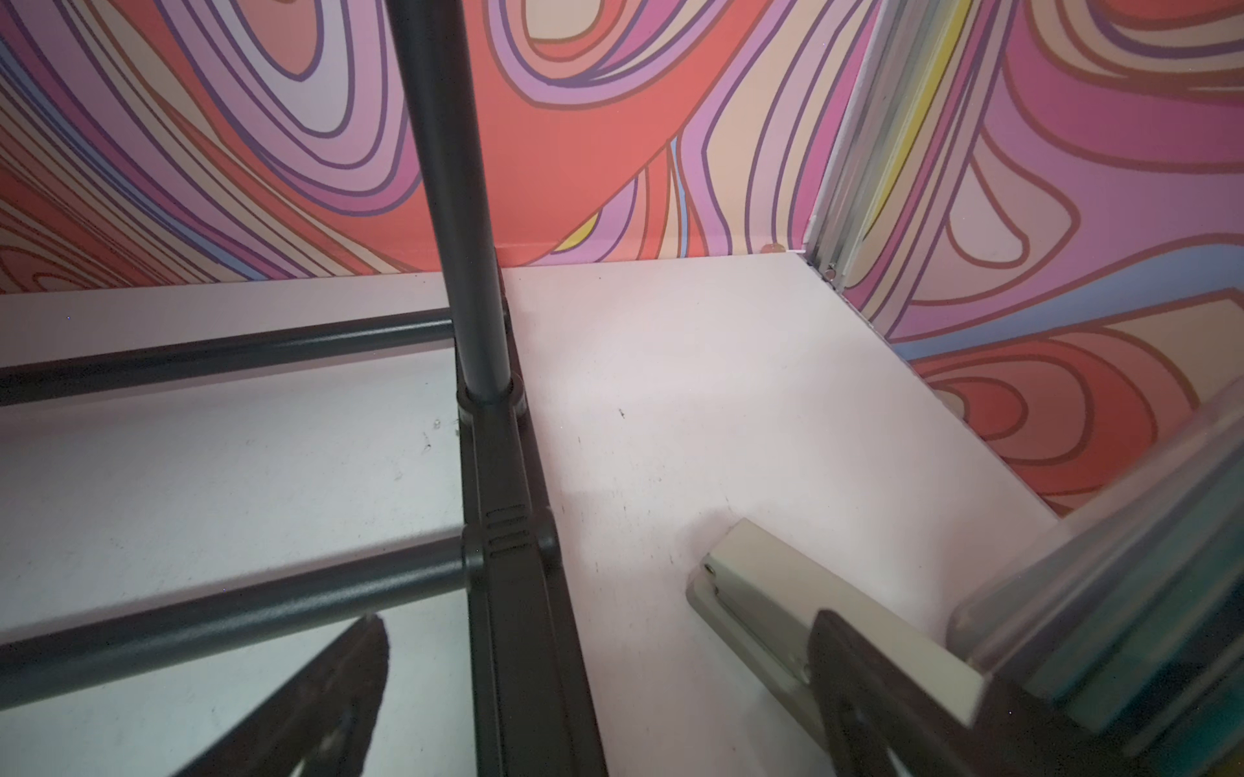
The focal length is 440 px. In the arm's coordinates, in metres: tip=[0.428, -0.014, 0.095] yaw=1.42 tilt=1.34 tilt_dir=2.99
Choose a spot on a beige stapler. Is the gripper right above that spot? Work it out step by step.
Beige stapler: at (773, 606)
Going straight down, the gripper lands at: (596, 720)
Gap right in the image: about 0.060 m
Gap up in the image: about 0.030 m
Image right, in the arm's axes = (cos(yaw), sin(yaw)) = (cos(1.42), sin(1.42)) = (0.150, 0.989)
Image up, in the arm's axes = (-sin(yaw), cos(yaw)) = (-0.989, 0.150)
Move = gap right * image right + gap up * image up = 0.060 * (0.150, 0.989) + 0.030 * (-0.989, 0.150) = (-0.021, 0.064) m
Goal = tip + move = (0.428, -0.014) + (-0.021, 0.064) = (0.407, 0.050) m
Length of the move = sqrt((-0.021)^2 + 0.064^2) = 0.067 m
Lined up (within 0.02 m)? 0.067 >= 0.02, so no
